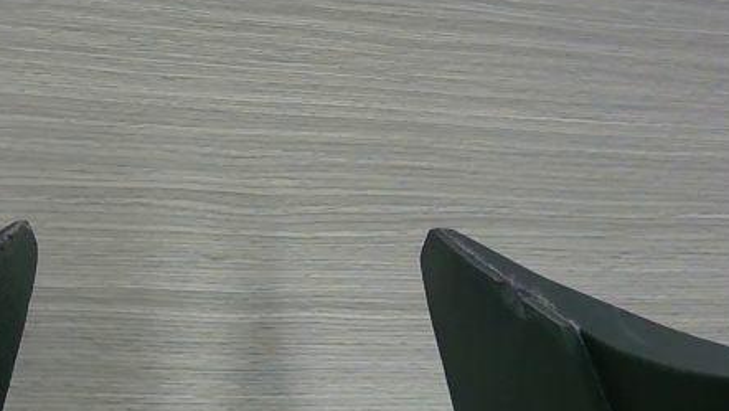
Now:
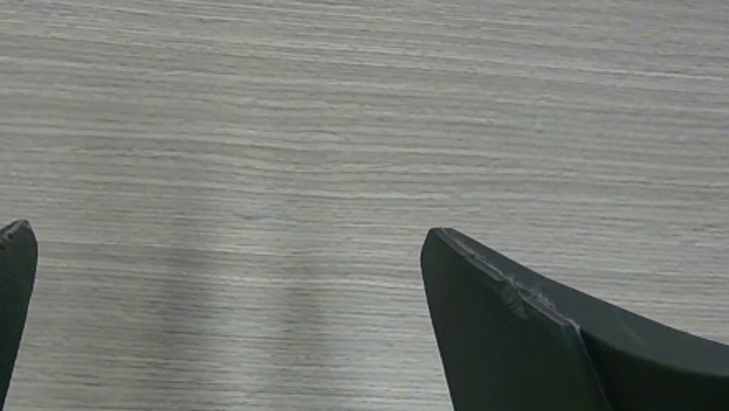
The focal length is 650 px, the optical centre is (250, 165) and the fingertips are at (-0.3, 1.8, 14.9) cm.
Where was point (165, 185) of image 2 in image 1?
[137, 230]
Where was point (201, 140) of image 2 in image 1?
[169, 187]
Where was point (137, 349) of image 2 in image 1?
[114, 385]
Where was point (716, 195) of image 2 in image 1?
[629, 226]
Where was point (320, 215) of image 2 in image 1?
[281, 254]
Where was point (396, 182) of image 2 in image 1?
[349, 222]
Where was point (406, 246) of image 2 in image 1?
[360, 280]
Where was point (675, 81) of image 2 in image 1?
[588, 126]
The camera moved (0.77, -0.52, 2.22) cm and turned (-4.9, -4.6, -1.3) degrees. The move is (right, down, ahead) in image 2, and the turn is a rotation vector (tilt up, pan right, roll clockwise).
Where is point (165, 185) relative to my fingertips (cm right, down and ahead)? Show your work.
Match in image 1: (137, 230)
Lens distortion: small
Without the rotation = (137, 230) rotated by (4.9, 4.6, 1.3) degrees = (190, 172)
Parallax in x = 190 - 165 = 25 px
Pixels from centre = 190 - 250 = -60 px
Depth = (focal length * move right - pixels from centre * move ahead) / parallax = (650 * 0.77 - (-60) * 2.22) / 25 = (500.5 - (-133.2)) / 25 = 633.7 / 25 = 25.3 cm
Right of the camera = (x - centre x) * depth / focal length = (165 - 250) * 25.3 / 650 = -3.3 cm
Down from the camera = (y - centre y) * depth / focal length = (185 - 165) * 25.3 / 650 = 0.8 cm
Offset = (right, down, depth) - fingertips = (-3.3, 0.8, 25.3) - (-0.3, 1.8, 14.9) = (-3.0, -1.0, 10.4) cm
If I closed now, would that point be between the fingertips? no
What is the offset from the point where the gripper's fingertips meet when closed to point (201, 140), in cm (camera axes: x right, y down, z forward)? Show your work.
Match in image 1: (169, 187)
Lens distortion: small
Without the rotation = (169, 187) rotated by (4.9, 4.6, 1.3) degrees = (222, 130)
Parallax in x = 222 - 201 = 21 px
Pixels from centre = 222 - 250 = -28 px
Depth = (focal length * move right - pixels from centre * move ahead) / parallax = (650 * 0.77 - (-28) * 2.22) / 21 = (500.5 - (-62.16)) / 21 = 562.66 / 21 = 26.8 cm
Right of the camera = (x - centre x) * depth / focal length = (201 - 250) * 26.8 / 650 = -2.0 cm
Down from the camera = (y - centre y) * depth / focal length = (140 - 165) * 26.8 / 650 = -1.0 cm
Offset = (right, down, depth) - fingertips = (-2.0, -1.0, 26.8) - (-0.3, 1.8, 14.9) = (-1.7, -2.8, 11.9) cm
If I closed now, would that point be between the fingertips? no
